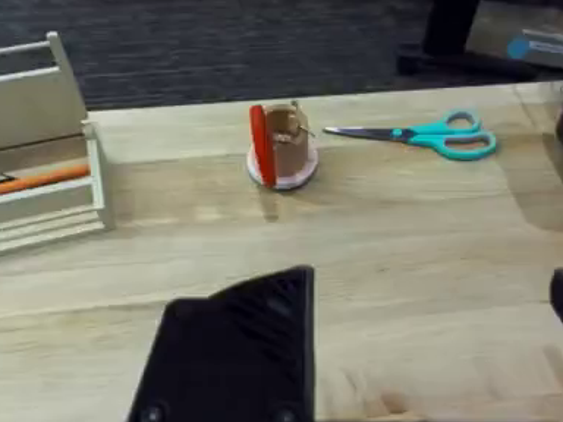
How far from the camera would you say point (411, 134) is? I'd estimate 644 millimeters.
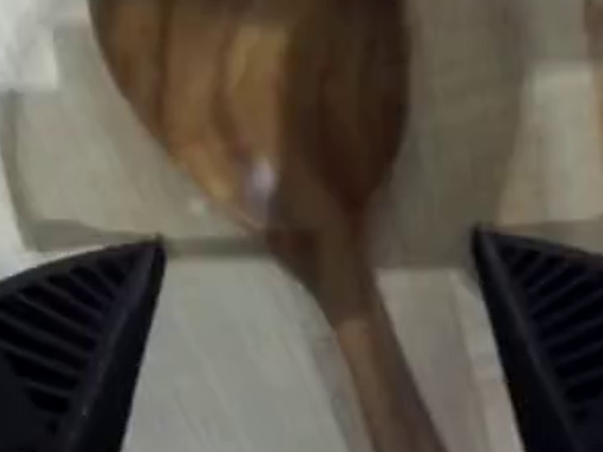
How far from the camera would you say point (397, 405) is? I'd estimate 232 millimeters.
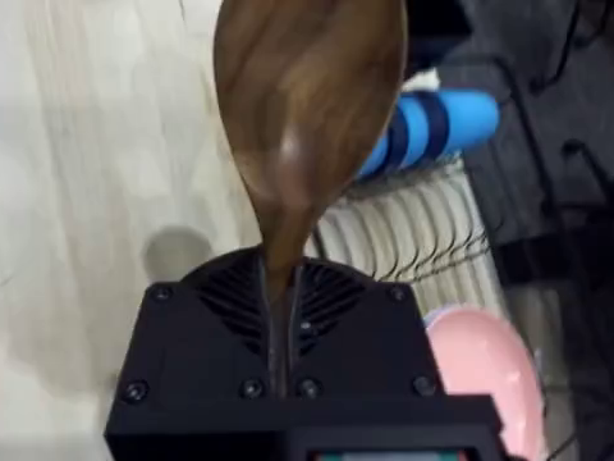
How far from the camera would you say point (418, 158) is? I'd estimate 448 millimeters.
